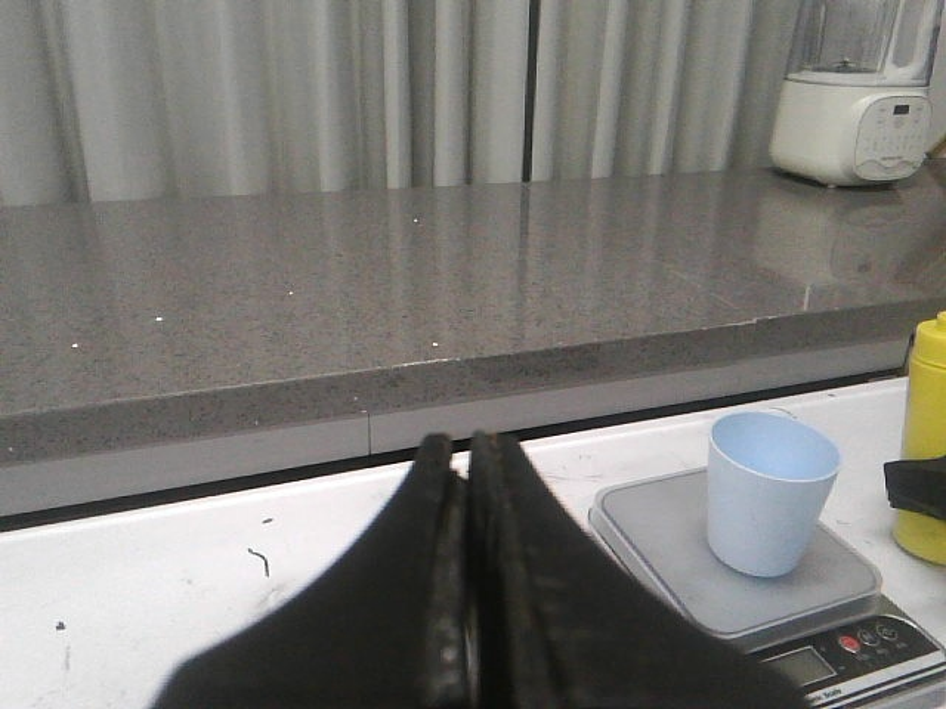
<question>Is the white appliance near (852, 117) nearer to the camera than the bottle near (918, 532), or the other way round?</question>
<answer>the bottle</answer>
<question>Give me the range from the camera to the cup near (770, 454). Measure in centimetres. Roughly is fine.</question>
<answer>about 47 centimetres</answer>
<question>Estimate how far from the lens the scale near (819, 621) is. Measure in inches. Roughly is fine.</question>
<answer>about 17 inches</answer>
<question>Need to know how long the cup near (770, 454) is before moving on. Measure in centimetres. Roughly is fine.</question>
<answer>about 10 centimetres</answer>
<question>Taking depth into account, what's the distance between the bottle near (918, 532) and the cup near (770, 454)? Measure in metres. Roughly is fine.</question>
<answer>about 0.15 metres</answer>
